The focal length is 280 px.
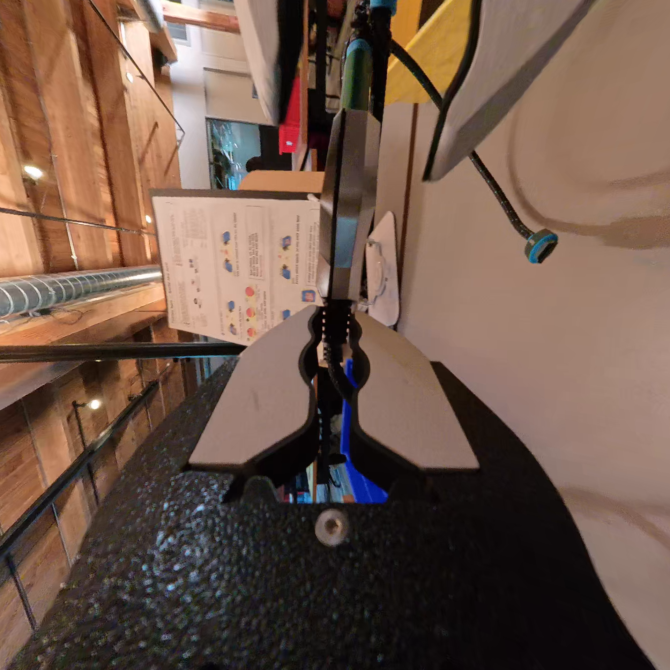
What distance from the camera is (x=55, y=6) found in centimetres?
299.5

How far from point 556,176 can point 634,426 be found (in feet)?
0.64

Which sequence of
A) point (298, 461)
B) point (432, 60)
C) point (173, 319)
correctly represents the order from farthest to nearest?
point (173, 319)
point (432, 60)
point (298, 461)

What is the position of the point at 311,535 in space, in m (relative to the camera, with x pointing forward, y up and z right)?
(0.048, -0.035, -0.004)

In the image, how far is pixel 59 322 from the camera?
261.4 cm

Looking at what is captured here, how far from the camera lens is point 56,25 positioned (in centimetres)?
303.3

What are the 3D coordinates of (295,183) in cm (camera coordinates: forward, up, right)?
(46.3, 25.0, -6.5)

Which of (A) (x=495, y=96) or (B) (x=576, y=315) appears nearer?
(A) (x=495, y=96)

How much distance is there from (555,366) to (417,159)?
38.3 centimetres

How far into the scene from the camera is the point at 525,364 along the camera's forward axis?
0.856ft

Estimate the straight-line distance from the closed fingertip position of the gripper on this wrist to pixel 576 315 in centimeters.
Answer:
20.0

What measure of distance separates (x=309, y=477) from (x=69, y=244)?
4098mm

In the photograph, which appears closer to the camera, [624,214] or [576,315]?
[624,214]

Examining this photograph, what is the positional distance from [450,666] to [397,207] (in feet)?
1.88

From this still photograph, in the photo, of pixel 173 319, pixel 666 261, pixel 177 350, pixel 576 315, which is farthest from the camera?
pixel 177 350

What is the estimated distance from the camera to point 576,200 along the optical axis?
0.705ft

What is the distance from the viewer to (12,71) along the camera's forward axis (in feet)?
9.26

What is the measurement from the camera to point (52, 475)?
3.11m

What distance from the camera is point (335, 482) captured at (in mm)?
4501

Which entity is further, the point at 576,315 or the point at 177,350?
the point at 177,350

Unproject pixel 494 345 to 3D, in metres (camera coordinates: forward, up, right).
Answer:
(0.298, -0.011, 0.169)

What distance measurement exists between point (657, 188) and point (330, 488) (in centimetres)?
554.1

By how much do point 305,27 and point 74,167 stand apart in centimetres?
363.7

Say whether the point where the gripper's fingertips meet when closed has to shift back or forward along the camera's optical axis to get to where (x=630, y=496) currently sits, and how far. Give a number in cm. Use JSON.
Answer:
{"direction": "forward", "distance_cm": 4.2}

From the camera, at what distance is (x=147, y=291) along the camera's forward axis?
4.44 m

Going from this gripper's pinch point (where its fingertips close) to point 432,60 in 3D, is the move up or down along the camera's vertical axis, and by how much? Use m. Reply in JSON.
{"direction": "up", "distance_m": 0.268}

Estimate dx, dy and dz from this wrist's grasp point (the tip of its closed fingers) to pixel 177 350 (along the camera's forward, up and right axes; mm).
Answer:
(710, -57, -477)
